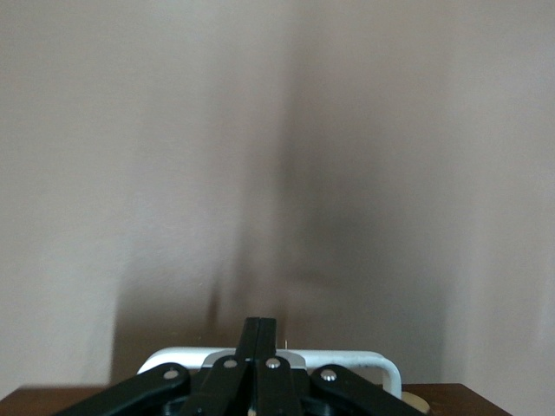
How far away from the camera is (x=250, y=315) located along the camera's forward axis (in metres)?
0.35

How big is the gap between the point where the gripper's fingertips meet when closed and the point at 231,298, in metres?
0.19

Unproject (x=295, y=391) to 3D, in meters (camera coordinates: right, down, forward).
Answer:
(0.004, 0.053, 0.098)

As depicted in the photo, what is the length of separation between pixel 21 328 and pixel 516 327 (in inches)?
21.13

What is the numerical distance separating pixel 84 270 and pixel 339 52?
0.36m

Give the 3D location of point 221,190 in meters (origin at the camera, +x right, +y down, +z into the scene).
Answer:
(-0.062, -0.023, 0.353)

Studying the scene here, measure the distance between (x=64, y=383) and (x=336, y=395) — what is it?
33.7 cm

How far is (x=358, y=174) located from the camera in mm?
376

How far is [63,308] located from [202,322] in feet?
0.44

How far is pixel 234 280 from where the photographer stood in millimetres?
351

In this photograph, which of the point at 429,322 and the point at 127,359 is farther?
the point at 429,322

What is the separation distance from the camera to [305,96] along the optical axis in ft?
1.21

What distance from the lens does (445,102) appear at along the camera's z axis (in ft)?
1.29

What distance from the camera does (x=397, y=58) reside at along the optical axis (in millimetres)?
387

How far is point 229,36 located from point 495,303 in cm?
43.0

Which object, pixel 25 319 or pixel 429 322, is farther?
pixel 429 322

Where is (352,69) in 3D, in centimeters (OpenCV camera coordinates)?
(8.2, -16.1, 37.8)

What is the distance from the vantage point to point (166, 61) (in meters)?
0.35

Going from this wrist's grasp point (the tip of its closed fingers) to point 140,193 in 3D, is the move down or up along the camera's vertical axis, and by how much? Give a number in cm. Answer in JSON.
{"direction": "up", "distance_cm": 8.1}

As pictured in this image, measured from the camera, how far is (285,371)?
11.4 centimetres

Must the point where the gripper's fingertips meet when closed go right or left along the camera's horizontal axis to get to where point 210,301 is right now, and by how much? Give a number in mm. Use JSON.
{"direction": "left", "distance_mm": 62}

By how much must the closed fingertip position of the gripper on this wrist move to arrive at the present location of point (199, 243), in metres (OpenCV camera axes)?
(-0.074, -0.029, 0.184)

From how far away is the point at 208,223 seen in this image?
0.35m

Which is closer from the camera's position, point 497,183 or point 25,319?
point 25,319

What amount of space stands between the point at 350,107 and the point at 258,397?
0.34 meters
